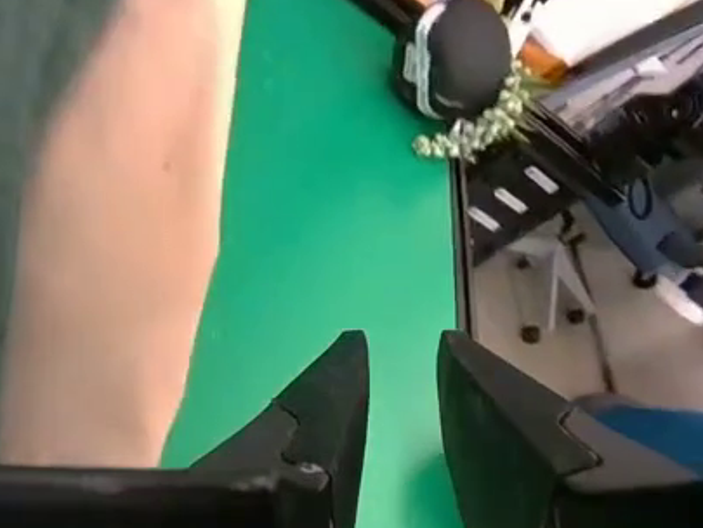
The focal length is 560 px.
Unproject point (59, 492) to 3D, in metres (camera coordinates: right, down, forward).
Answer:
(-0.018, 0.014, 0.035)

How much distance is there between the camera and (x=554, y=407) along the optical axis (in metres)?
0.073

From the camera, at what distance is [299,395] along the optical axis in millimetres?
75

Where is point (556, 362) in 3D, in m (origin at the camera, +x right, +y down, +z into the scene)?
(0.750, 0.360, 2.090)

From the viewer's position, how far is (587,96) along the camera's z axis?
3.501ft

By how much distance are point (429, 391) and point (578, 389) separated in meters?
1.970

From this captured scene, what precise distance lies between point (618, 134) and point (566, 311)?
1770mm

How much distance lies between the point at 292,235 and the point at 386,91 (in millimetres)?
219

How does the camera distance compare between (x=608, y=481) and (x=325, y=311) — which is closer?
(x=608, y=481)

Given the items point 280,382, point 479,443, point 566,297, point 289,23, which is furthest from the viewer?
point 566,297

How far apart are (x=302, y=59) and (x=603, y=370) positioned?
7.230 ft

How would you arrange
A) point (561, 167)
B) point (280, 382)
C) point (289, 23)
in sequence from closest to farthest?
1. point (280, 382)
2. point (289, 23)
3. point (561, 167)

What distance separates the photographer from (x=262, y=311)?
11.14 inches

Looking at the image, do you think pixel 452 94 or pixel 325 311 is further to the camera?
pixel 452 94

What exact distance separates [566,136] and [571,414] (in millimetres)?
669

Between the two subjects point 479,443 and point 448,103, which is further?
point 448,103

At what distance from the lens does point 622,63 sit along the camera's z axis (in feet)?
3.392

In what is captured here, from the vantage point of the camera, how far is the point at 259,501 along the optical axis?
0.035 m

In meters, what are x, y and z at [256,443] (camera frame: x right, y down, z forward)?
(-0.011, 0.020, 0.063)

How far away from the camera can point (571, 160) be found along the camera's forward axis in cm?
64.4

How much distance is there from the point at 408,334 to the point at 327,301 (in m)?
0.060

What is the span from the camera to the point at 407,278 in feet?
1.216

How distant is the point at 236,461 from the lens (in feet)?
0.193
